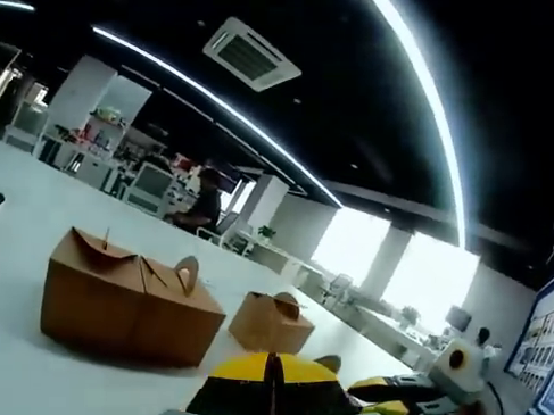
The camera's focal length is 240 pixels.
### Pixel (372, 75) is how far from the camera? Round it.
2.0 meters.

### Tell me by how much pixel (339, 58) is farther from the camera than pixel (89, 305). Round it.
1.8 meters.

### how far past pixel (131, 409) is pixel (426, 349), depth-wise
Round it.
1.4 meters.

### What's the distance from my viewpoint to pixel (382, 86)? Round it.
2.0 meters.

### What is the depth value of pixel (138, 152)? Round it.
5.2 meters.

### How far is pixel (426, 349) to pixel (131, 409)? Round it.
2.2 meters.

